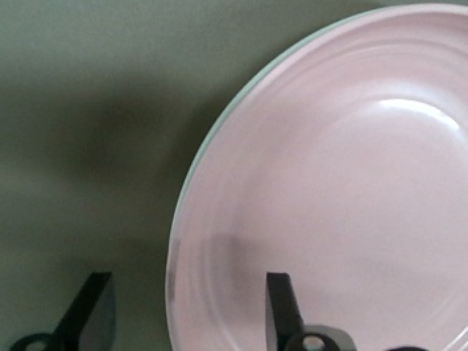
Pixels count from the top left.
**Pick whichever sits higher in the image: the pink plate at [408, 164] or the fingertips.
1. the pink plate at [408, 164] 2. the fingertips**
1. the pink plate at [408, 164]

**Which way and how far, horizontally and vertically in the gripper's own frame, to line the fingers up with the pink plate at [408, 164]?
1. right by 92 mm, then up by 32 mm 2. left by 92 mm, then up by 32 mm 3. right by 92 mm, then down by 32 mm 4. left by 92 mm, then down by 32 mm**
1. right by 92 mm, then up by 32 mm

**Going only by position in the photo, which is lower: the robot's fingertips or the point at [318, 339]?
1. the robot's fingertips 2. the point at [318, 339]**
2. the point at [318, 339]

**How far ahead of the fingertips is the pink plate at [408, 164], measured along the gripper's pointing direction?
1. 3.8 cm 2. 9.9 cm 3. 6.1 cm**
3. 6.1 cm

